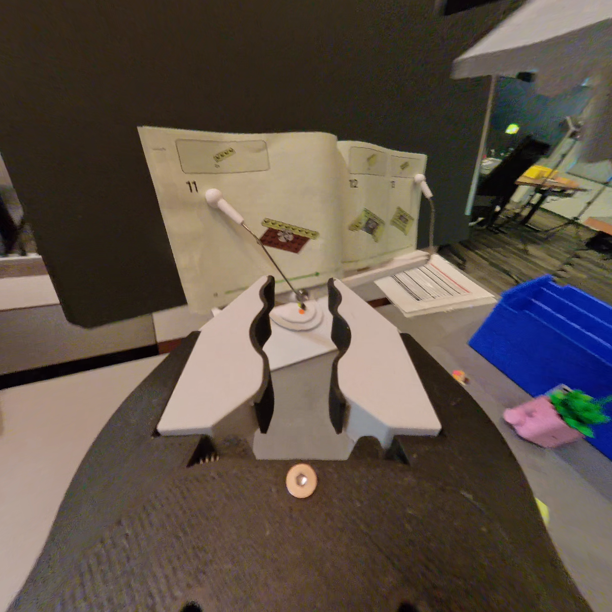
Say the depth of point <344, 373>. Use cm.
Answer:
Close to 7.8 cm.
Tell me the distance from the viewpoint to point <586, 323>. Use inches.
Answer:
The depth is 17.5 in.
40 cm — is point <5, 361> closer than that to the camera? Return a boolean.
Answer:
True
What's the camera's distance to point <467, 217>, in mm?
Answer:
It's roughly 373 mm from the lens.
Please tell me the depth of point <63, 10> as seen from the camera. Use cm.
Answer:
Its depth is about 10.6 cm.
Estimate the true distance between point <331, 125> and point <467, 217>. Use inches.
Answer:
Roughly 11.0 in.
